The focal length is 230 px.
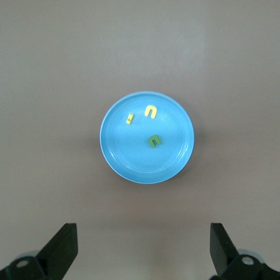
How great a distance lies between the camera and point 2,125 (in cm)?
51.6

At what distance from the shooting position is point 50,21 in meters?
0.461

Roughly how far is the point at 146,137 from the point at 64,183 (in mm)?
220

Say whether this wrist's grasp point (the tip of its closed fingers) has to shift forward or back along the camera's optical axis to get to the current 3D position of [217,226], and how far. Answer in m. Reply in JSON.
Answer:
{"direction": "back", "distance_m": 0.027}

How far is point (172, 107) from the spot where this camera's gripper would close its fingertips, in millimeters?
334

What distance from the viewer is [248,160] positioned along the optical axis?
1.618ft

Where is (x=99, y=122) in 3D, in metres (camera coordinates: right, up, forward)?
(-0.086, 0.037, 0.499)

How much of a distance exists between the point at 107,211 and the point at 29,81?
1.098ft

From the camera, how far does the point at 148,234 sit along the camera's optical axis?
551mm

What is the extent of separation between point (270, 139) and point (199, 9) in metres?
0.311

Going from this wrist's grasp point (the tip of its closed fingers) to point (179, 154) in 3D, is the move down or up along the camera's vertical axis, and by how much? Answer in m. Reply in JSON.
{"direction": "up", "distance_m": 0.033}

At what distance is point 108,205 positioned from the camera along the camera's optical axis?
541 mm

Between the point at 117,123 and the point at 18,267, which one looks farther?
the point at 117,123

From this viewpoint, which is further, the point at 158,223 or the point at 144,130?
the point at 158,223

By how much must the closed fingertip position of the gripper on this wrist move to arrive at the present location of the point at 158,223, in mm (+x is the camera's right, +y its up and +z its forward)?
(43, -137, 379)

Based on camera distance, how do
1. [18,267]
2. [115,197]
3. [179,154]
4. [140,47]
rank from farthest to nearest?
[115,197], [179,154], [140,47], [18,267]

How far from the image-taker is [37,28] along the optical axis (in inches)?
18.33

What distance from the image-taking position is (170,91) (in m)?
0.474

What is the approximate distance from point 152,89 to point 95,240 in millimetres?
392

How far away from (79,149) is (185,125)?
24.0 centimetres

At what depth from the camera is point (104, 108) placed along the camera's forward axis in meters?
0.491

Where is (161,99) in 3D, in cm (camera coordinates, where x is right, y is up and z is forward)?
(4.5, 8.3, 46.2)

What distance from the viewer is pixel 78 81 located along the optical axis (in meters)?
0.483

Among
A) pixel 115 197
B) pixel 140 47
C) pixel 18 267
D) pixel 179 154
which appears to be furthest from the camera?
pixel 115 197

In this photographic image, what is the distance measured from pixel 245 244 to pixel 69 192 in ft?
1.470

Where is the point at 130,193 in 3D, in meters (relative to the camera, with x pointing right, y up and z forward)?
(-0.021, -0.125, 0.530)

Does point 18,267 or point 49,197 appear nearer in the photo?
point 18,267
